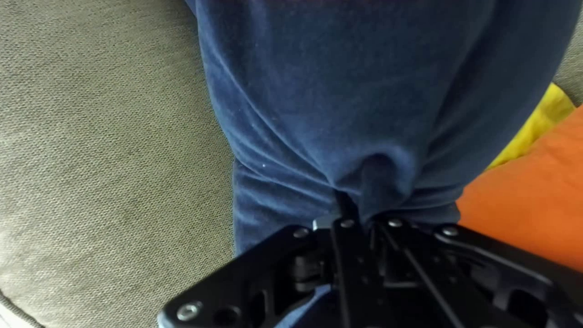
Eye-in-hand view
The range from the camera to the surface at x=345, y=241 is 112 millimetres.
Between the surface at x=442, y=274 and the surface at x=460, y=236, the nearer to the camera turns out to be the surface at x=442, y=274.
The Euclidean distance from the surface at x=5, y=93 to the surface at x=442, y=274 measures 436 millimetres.
